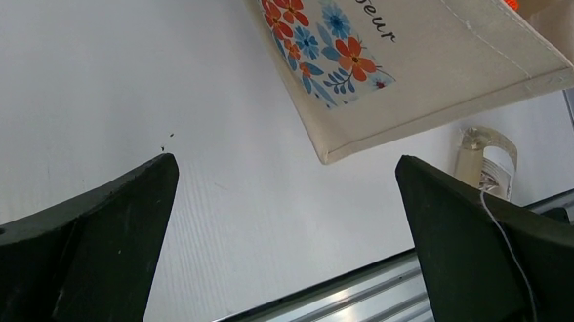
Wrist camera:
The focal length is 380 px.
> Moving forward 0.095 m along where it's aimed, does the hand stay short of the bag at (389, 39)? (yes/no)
yes
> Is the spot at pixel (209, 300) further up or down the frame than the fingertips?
The spot at pixel (209, 300) is further down in the frame.
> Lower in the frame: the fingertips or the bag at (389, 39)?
In the frame, the fingertips appear lower than the bag at (389, 39).
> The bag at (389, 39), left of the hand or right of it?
Pretty sure it's right.
